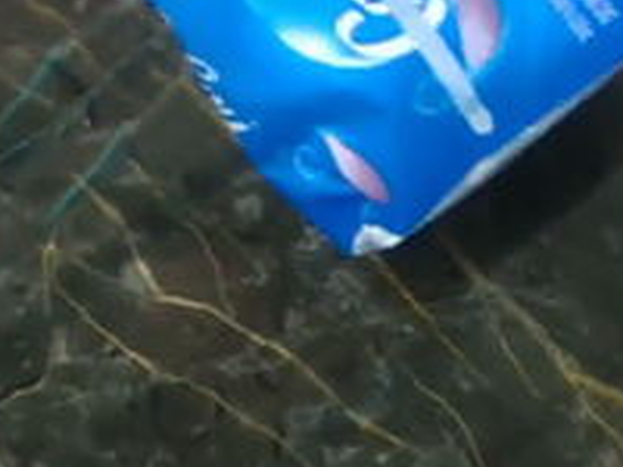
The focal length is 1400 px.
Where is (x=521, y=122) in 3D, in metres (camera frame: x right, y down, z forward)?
(0.052, -0.027, 0.356)

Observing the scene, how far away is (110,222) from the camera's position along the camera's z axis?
1.306 feet

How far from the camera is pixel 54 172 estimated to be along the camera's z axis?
39.5cm

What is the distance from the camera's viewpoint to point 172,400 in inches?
16.08

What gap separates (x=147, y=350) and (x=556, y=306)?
119mm

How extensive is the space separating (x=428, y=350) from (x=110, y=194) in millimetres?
102

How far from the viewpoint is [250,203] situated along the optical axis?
40.0 centimetres

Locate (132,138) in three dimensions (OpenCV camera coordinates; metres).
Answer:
(-0.050, -0.027, 0.395)

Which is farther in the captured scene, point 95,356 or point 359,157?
point 95,356

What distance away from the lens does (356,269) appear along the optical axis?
405mm

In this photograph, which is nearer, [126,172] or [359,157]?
[359,157]

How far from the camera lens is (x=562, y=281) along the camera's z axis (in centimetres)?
41.0

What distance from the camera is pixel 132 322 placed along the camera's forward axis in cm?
40.4

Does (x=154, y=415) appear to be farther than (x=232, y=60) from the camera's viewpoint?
Yes

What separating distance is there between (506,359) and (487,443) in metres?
0.026

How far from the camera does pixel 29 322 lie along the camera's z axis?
40.2 centimetres

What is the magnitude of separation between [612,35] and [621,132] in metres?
0.054

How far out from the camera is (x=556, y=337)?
41.2 centimetres

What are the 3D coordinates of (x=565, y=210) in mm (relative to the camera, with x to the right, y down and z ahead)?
(72, -6, 406)

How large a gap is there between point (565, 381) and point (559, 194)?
0.181ft

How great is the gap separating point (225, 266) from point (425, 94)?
88mm
